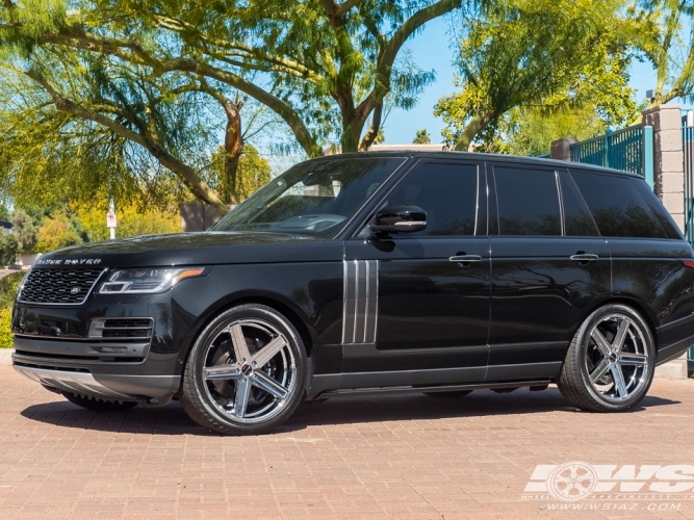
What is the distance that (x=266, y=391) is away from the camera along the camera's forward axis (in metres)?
7.52

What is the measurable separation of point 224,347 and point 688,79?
25.3 m

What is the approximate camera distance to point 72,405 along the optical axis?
9032 millimetres

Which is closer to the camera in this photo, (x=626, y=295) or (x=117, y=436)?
(x=117, y=436)

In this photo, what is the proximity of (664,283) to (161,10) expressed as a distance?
30.7 feet

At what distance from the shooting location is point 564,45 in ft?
54.2

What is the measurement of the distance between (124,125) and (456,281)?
13.0 m

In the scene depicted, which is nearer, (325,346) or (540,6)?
(325,346)

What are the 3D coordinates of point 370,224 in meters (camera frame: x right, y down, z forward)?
(0.17, -0.25, 7.88)

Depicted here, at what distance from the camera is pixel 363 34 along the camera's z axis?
16094mm

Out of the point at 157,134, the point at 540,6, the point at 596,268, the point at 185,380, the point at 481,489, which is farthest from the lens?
the point at 157,134

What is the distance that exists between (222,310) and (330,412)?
193 centimetres

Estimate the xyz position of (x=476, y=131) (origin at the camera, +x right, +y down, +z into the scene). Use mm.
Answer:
(2028, -2020, 17640)

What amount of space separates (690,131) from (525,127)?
25.9m

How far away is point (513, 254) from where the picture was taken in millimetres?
8468

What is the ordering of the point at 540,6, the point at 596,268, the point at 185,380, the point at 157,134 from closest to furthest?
1. the point at 185,380
2. the point at 596,268
3. the point at 540,6
4. the point at 157,134

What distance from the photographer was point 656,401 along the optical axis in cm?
1002

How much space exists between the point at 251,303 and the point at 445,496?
220cm

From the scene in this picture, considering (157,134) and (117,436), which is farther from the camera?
(157,134)

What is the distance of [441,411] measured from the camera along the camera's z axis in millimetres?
9078

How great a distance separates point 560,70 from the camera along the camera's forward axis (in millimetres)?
17045

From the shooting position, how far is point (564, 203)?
9.05 metres

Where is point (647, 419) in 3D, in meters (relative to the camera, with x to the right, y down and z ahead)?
(2.34, 1.24, 8.73)
